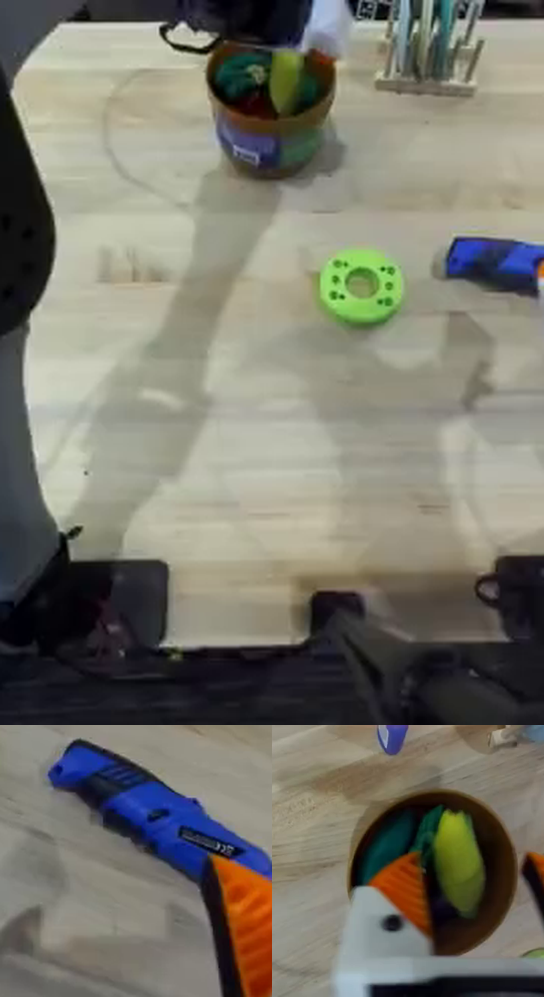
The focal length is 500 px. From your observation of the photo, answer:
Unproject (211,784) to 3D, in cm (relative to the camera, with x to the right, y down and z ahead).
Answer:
(6.3, -6.6, 44.1)

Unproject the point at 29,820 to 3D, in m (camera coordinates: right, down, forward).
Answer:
(-0.088, -0.033, 0.405)

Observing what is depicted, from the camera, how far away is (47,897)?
15.73 inches

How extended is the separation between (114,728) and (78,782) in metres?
0.072

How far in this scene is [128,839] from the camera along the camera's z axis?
0.419 m

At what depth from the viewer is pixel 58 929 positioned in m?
0.398

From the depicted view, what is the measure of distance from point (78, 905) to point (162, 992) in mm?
95

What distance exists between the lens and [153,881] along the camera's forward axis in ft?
1.373

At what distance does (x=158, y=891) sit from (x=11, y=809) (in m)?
0.139

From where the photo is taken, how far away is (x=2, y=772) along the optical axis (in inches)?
16.00

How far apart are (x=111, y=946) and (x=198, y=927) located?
0.073 metres

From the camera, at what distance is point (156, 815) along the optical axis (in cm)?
38.0

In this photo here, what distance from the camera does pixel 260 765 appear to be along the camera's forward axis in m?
0.452

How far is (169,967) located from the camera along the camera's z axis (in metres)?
0.411

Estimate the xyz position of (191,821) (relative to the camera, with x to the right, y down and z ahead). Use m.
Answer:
(0.040, -0.029, 0.382)

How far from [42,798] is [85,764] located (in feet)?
0.170

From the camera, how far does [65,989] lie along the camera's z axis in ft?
1.287

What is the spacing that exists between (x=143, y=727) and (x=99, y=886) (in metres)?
0.144
